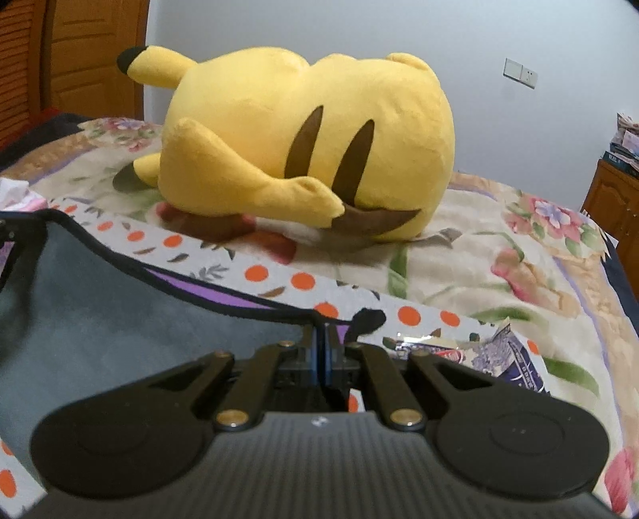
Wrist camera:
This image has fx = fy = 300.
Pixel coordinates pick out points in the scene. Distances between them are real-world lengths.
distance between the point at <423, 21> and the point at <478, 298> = 130 centimetres
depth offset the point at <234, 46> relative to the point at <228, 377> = 109 centimetres
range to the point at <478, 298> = 30 centimetres
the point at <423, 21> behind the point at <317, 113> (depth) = 63 centimetres
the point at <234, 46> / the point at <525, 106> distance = 147 centimetres
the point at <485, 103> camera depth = 106 centimetres
